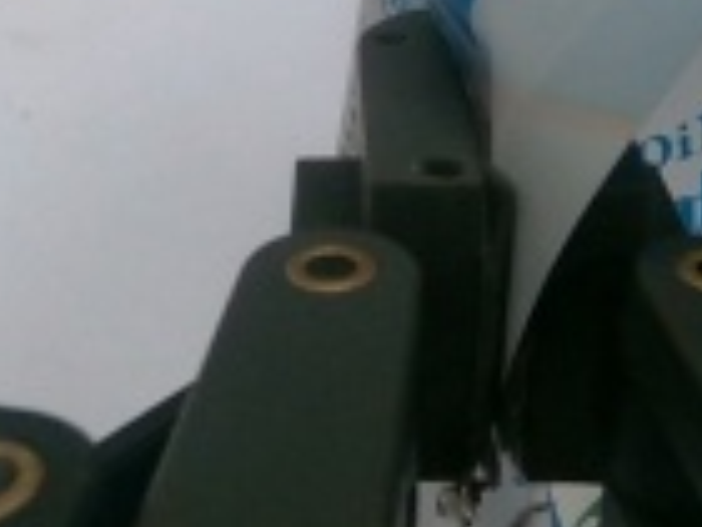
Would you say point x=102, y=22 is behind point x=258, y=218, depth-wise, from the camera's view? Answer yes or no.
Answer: yes
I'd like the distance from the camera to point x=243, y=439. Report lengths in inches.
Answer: 2.4 in
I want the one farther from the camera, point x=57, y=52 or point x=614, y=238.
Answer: point x=57, y=52
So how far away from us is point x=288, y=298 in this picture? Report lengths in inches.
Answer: 2.9 in
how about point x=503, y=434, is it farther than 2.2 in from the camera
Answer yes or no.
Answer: yes
